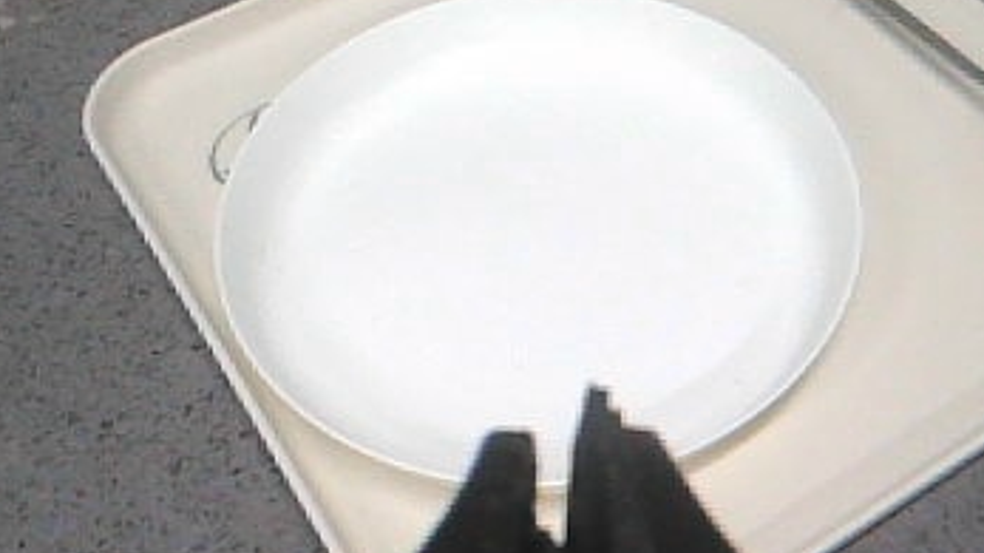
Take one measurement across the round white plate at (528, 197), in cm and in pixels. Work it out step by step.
Physical size ≈ 18.1 cm
Edges: (223, 217), (857, 251)
Size in pixels = √((857 − 223)² + (251 − 217)²) = 635 px
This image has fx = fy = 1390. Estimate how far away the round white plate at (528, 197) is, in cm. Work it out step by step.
Depth = focal length × physical size / size in pixels = 1390 × 18.1 / 635 = 39.6 cm
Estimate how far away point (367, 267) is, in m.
0.41
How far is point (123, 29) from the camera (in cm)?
48.4
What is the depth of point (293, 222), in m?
0.41
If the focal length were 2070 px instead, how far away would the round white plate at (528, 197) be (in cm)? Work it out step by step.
Depth = focal length × physical size / size in pixels = 2070 × 18.1 / 635 = 59.0 cm
